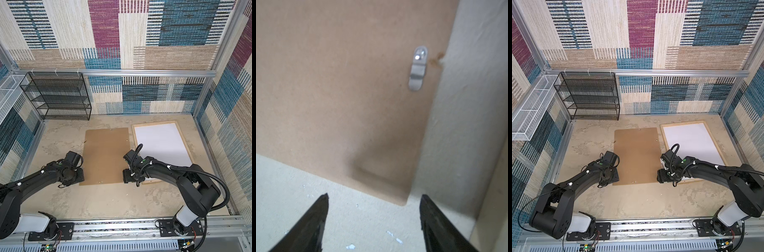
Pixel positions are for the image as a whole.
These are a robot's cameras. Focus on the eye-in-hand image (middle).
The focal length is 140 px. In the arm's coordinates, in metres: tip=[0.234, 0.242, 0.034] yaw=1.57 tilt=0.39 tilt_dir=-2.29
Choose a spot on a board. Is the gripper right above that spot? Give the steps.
Board: pixel (305, 76)
Going straight down, the gripper lands at: (379, 185)
Offset right in the picture ≈ -0.056 m
Offset up in the picture ≈ 0.080 m
Picture right, in the arm's axes = (cos(yaw), sin(yaw)) = (cos(1.57), sin(1.57)) = (0.001, 1.000)
Picture up, in the arm's axes = (-sin(yaw), cos(yaw)) = (-1.000, 0.001)
Move = offset right · picture right + offset up · picture up = -0.056 · (0.001, 1.000) + 0.080 · (-1.000, 0.001) = (-0.080, -0.056) m
Target = tip + move = (0.234, 0.242) + (-0.080, -0.056) = (0.154, 0.186) m
Length of the move = √((-0.080)² + (-0.056)²) = 0.098 m
Lined up (within 0.02 m)? 0.098 ≥ 0.02, so no
